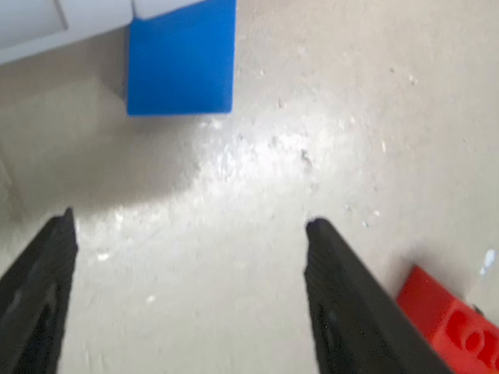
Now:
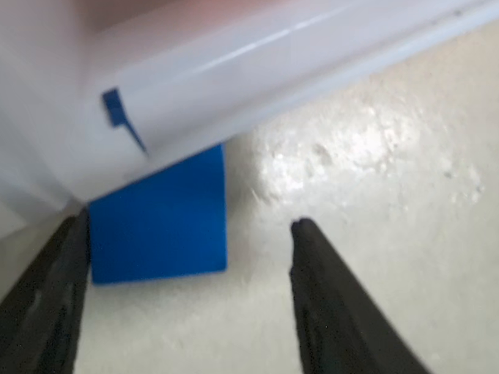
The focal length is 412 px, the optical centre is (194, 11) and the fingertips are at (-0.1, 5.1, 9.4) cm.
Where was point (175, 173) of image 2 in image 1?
[201, 15]
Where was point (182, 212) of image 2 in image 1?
[201, 54]
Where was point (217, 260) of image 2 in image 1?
[224, 103]
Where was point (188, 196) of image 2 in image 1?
[207, 38]
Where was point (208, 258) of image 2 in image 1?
[218, 100]
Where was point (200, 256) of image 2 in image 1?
[212, 97]
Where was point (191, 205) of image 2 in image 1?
[208, 48]
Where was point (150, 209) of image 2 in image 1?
[178, 46]
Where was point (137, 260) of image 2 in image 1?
[164, 93]
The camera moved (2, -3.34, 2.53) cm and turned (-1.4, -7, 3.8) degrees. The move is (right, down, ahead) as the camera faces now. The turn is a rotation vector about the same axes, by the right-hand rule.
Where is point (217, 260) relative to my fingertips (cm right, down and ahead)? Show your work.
Match in image 1: (224, 103)
Lens distortion: small
Without the rotation = (224, 103) rotated by (1.4, 7, -3.8) degrees = (281, 90)
Shift in y = 90 - 260 = -170 px
Pixels from centre = 90 - 11 = 79 px
Depth = (focal length * move down - pixels from centre * move ahead) / shift = (412 * (-3.34) - 79 * 2.53) / (-170) = (-1376.08 - 199.87) / (-170) = -1575.95 / (-170) = 9.3 cm
Right of the camera: about 0.5 cm
Down from the camera: about 5.3 cm
Offset = (right, down, depth) - fingertips = (0.5, 5.3, 9.3) - (-0.1, 5.1, 9.4) = (0.6, 0.2, -0.1) cm
Between the fingers? yes
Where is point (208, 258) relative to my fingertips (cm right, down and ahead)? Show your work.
Match in image 1: (218, 100)
Lens distortion: small
Without the rotation = (218, 100) rotated by (1.4, 7, -3.8) degrees = (274, 87)
Shift in y = 87 - 258 = -171 px
Pixels from centre = 87 - 11 = 76 px
Depth = (focal length * move down - pixels from centre * move ahead) / shift = (412 * (-3.34) - 76 * 2.53) / (-171) = (-1376.08 - 192.28) / (-171) = -1568.36 / (-171) = 9.2 cm
Right of the camera: about 0.3 cm
Down from the camera: about 5.2 cm
Offset = (right, down, depth) - fingertips = (0.3, 5.2, 9.2) - (-0.1, 5.1, 9.4) = (0.4, 0.1, -0.2) cm
Between the fingers? yes
